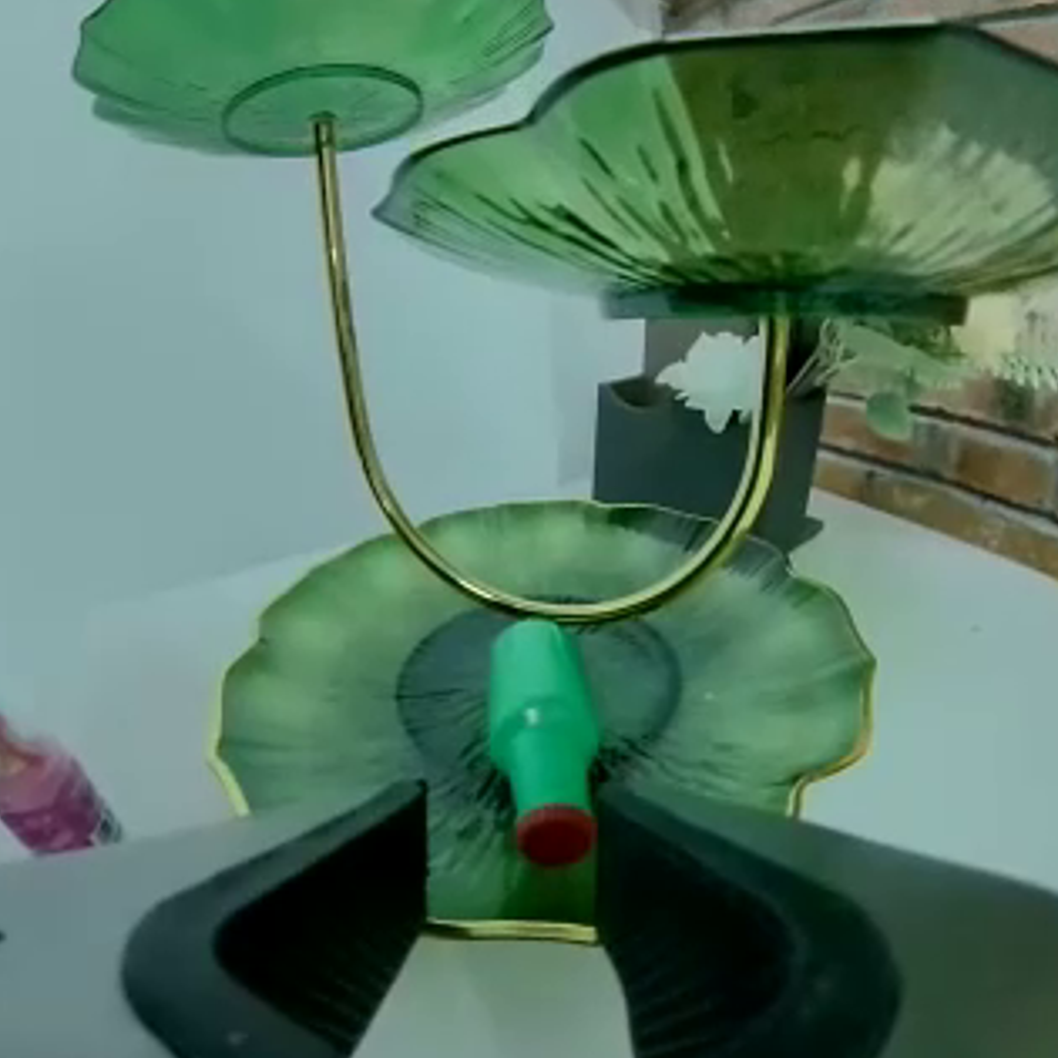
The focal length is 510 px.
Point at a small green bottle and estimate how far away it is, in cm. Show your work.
Location: (535, 723)
Opposite edges: (488, 743), (599, 743)
Span in the image = 599 − 488 = 111 px
True span ≈ 3.3 cm
Distance from the camera = focal length × true span / span in the image = 510 × 3.3 / 111 = 15.2 cm
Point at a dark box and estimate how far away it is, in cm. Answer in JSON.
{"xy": [670, 445], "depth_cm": 33.2}
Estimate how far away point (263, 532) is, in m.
0.63
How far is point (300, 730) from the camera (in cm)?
17.0
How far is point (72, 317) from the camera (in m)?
0.46
